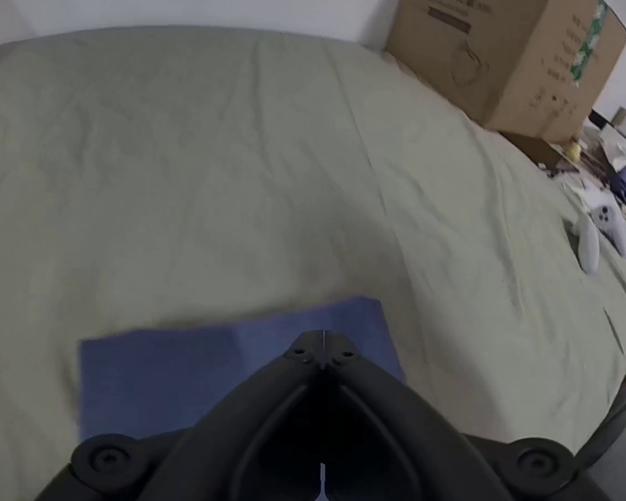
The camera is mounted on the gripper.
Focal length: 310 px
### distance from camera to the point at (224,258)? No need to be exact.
Approximately 280 millimetres.

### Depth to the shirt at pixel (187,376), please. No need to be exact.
206 millimetres or so.

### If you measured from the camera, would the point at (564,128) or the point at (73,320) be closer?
The point at (73,320).

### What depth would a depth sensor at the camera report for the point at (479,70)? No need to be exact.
Maybe 644 millimetres.

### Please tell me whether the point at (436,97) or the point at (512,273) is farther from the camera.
The point at (436,97) is the farther one.

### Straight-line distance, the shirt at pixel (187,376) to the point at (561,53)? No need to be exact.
971 millimetres

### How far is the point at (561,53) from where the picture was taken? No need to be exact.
Close to 512 millimetres.

